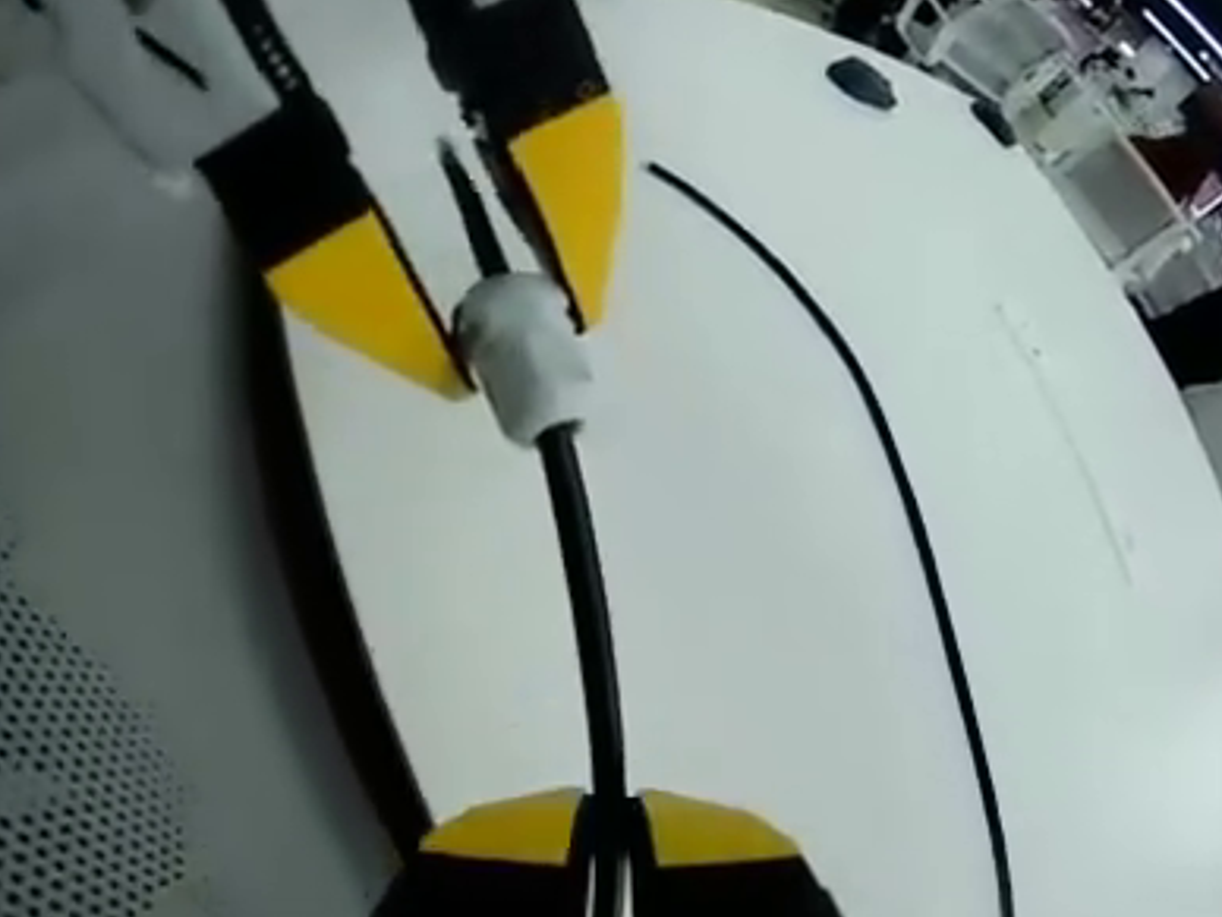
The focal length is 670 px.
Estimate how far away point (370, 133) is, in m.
0.297
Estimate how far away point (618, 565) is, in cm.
26.2
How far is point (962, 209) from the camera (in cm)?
58.8
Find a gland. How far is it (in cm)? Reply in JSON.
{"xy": [518, 354], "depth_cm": 10.6}
